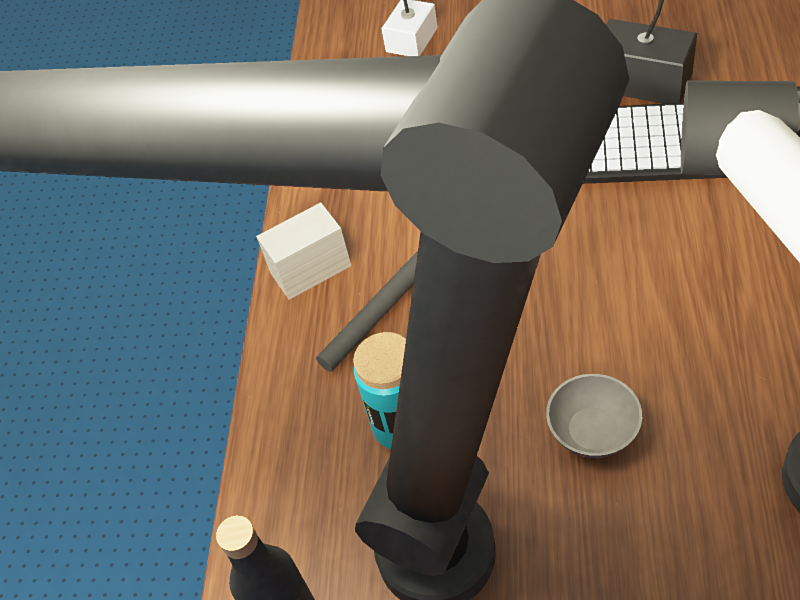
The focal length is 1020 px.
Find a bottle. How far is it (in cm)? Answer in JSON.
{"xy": [259, 565], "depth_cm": 84.4}
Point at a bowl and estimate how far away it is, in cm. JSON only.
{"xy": [594, 415], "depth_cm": 109.5}
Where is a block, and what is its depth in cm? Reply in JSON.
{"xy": [304, 250], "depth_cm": 121.0}
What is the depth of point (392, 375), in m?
0.999
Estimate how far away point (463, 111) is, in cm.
44.4
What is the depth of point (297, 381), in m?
1.180
